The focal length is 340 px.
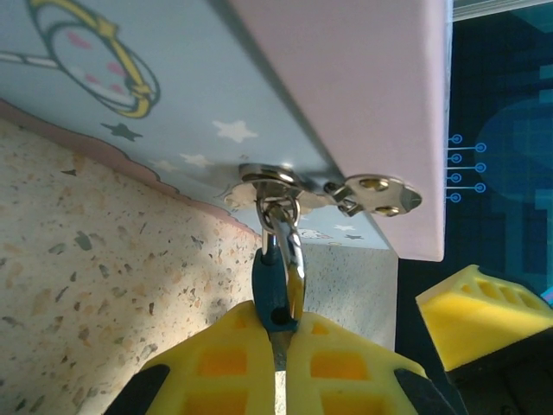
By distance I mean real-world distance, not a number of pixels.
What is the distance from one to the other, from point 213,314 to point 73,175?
0.229ft

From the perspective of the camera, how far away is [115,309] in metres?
0.086

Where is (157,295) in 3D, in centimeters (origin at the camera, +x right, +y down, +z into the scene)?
(-3.5, 2.6, 9.8)

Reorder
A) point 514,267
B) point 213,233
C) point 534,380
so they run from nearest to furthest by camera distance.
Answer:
point 213,233 → point 534,380 → point 514,267

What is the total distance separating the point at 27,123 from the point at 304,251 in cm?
15.6

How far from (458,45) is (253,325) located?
0.743 m

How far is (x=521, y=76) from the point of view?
58.7 cm

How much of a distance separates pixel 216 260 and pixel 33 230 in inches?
2.49

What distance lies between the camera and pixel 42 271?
70 millimetres

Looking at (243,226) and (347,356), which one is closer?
(347,356)

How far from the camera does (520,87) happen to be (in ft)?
1.924

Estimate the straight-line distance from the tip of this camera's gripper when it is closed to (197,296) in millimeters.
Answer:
35

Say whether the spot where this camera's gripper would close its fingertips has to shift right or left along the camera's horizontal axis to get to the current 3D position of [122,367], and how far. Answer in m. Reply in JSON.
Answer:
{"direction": "left", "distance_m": 0.042}

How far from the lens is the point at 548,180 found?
0.556 metres

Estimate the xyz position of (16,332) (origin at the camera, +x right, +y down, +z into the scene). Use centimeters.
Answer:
(-5.1, 2.5, 6.6)

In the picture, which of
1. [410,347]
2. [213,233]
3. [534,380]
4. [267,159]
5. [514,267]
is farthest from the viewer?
[410,347]

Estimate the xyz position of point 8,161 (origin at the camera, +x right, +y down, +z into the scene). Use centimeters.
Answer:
(-5.1, -0.9, 6.4)

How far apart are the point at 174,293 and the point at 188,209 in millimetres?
27

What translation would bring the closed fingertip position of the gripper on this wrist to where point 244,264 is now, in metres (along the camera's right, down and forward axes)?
(-0.014, -0.010, 0.047)

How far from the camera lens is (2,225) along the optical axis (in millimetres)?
63

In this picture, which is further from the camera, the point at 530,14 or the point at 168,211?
the point at 530,14

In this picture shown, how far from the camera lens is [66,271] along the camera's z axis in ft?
0.243

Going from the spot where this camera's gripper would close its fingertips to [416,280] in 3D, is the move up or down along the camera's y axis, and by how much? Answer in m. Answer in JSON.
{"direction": "down", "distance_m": 0.104}

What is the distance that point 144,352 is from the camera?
0.094m

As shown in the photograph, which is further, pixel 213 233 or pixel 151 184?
pixel 213 233

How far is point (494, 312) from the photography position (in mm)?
144

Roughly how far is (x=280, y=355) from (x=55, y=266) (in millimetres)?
53
